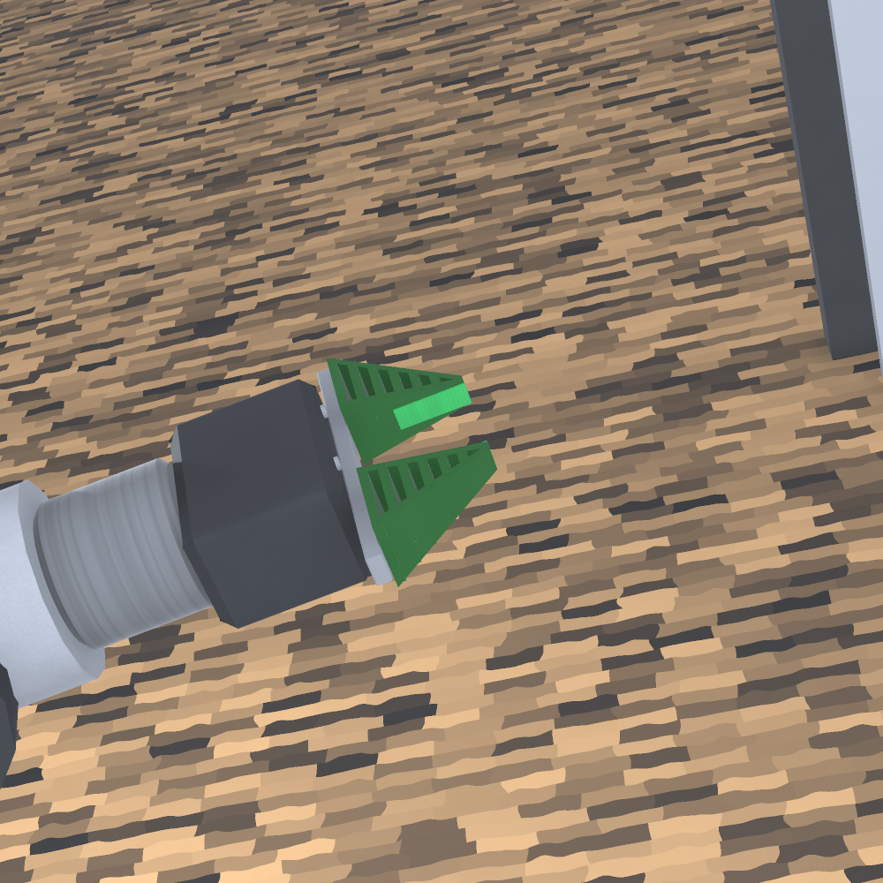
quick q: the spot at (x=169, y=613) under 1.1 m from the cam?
Yep
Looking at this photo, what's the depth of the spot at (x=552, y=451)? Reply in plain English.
From where the picture was taken, the spot at (x=552, y=451) is about 2.52 m away.
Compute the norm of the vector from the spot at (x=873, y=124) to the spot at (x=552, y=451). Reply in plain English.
Straight-line distance, the spot at (x=873, y=124) to the spot at (x=552, y=451): 0.61 m.
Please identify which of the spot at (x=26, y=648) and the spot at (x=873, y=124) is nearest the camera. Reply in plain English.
In this photo, of the spot at (x=26, y=648) and the spot at (x=873, y=124), the one closer to the camera is the spot at (x=26, y=648).
